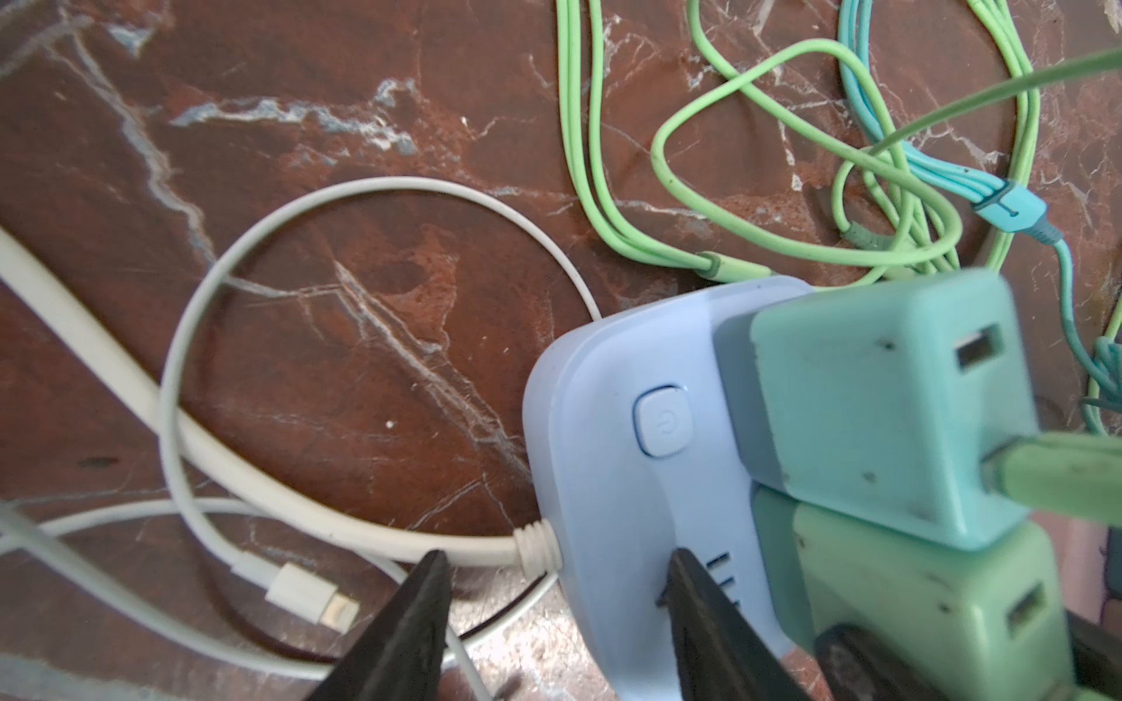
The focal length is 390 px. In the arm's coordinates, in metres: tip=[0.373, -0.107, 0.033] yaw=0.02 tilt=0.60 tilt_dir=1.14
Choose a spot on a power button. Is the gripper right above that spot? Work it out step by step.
Power button: at (664, 420)
Where the gripper would land: (555, 576)
Error right in the picture ≈ 0.024 m
Error up in the picture ≈ 0.035 m
Picture right, in the arm's axes = (cos(yaw), sin(yaw)) = (cos(0.02), sin(0.02)) = (1.000, 0.020)
Picture up, in the arm's axes = (-sin(yaw), cos(yaw)) = (-0.020, 1.000)
Move = error right × picture right + error up × picture up = 0.024 × (1.000, 0.020) + 0.035 × (-0.020, 1.000) = (0.023, 0.035) m
New position = tip + move = (0.373, -0.107) + (0.023, 0.035) = (0.396, -0.072) m
Distance to move = √(0.023² + 0.035²) = 0.042 m
Lined up (within 0.02 m)? 0.042 ≥ 0.02, so no
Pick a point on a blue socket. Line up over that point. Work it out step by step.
Blue socket: at (598, 486)
Where the gripper would land: (555, 576)
Error right in the picture ≈ 0.007 m
Error up in the picture ≈ 0.021 m
Picture right, in the arm's axes = (cos(yaw), sin(yaw)) = (cos(0.02), sin(0.02)) = (1.000, 0.020)
Picture up, in the arm's axes = (-sin(yaw), cos(yaw)) = (-0.020, 1.000)
Move = error right × picture right + error up × picture up = 0.007 × (1.000, 0.020) + 0.021 × (-0.020, 1.000) = (0.007, 0.021) m
New position = tip + move = (0.373, -0.107) + (0.007, 0.021) = (0.380, -0.086) m
Distance to move = √(0.007² + 0.021²) = 0.022 m
Already lined up (within 0.02 m)? 0.022 ≥ 0.02, so no
